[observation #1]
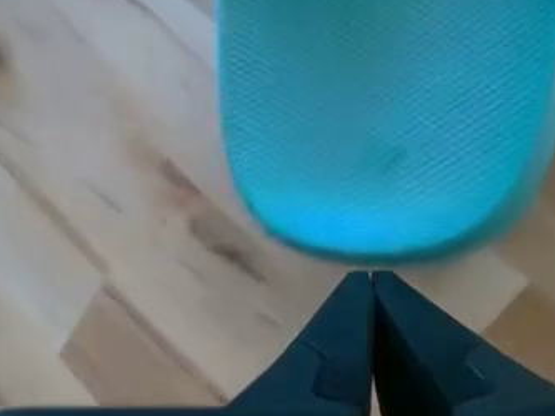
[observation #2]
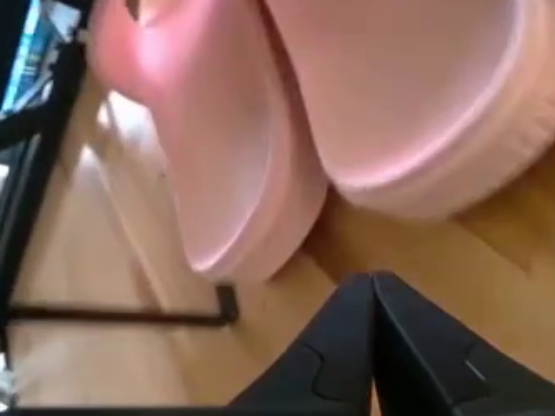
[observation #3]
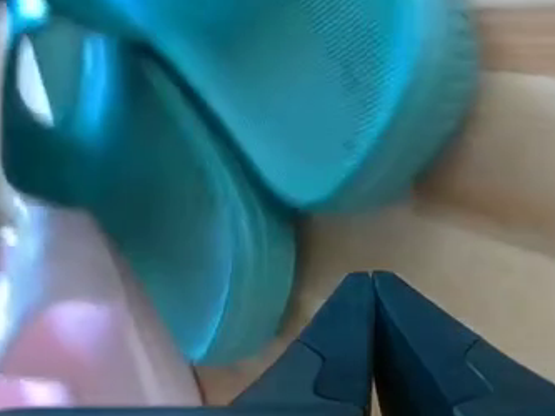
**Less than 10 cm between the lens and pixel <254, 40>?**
no

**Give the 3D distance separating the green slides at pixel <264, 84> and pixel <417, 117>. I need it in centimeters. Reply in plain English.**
6.0 cm

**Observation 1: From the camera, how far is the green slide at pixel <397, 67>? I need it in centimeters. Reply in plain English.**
12.8 cm, roughly.

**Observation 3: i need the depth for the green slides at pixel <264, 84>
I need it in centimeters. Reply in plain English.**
It's about 17.7 cm away.

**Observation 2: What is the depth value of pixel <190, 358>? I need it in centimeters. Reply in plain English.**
It's 26.6 cm away.

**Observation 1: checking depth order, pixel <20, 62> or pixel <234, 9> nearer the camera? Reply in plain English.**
Pixel <234, 9> is closer to the camera.

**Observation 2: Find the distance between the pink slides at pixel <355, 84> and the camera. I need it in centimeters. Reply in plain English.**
Close to 15.7 cm.

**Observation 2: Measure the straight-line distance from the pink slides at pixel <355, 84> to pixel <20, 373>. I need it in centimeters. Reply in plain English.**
46.9 cm or so.

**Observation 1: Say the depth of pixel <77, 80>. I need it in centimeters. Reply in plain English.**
I'd say 19.3 cm.

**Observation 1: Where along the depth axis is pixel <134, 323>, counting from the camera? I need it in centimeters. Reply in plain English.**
Pixel <134, 323> sits about 18.7 cm away.

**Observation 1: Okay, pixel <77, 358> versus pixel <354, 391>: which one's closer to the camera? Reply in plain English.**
Pixel <354, 391>.

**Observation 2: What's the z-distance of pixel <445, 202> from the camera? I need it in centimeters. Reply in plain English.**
Depth: 13.4 cm.

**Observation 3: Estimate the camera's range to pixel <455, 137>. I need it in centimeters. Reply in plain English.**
It's about 14.9 cm away.

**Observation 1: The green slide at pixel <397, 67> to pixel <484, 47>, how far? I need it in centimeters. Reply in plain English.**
Roughly 2.0 cm.

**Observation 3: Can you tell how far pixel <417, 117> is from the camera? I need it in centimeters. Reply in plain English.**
Pixel <417, 117> sits about 13.7 cm away.

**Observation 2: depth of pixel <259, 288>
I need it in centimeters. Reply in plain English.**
23.1 cm, roughly.

